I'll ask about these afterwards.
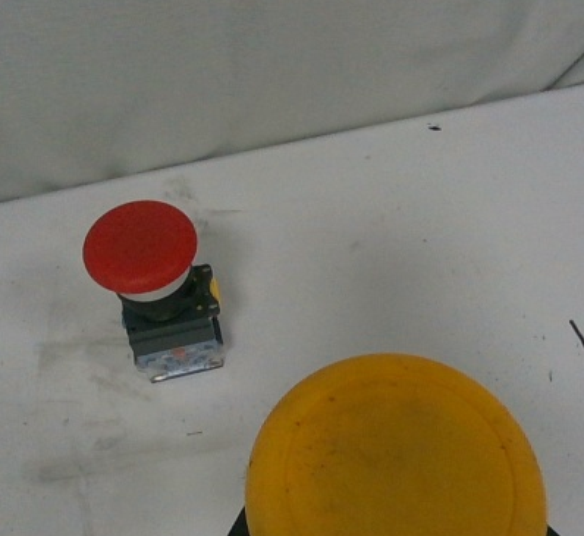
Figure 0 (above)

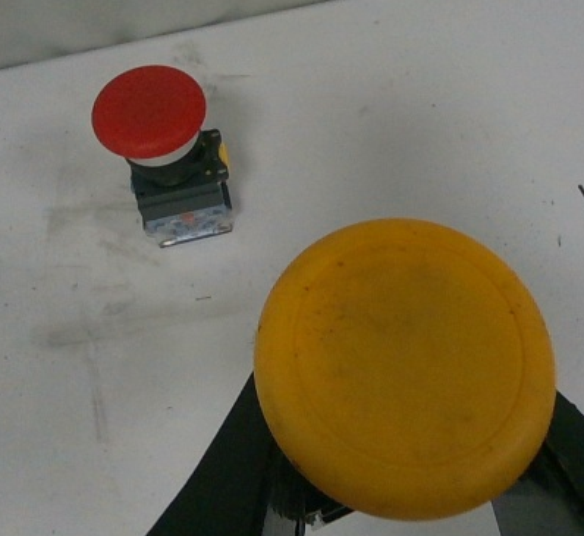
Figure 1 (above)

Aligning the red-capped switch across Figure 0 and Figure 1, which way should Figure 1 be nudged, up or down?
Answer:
down
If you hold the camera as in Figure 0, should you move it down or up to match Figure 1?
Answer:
down
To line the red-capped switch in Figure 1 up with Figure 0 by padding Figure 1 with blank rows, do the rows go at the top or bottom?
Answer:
top
